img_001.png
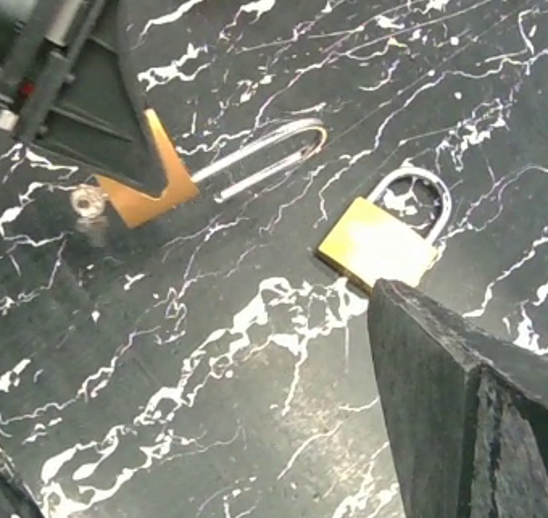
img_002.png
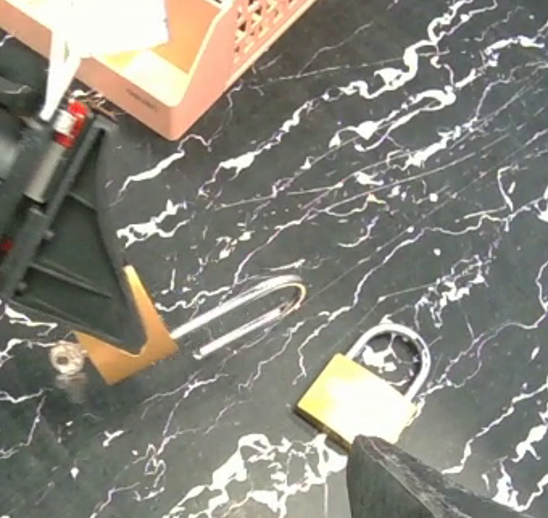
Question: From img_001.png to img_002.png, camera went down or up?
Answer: Up.

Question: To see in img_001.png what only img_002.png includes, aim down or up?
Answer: Up.

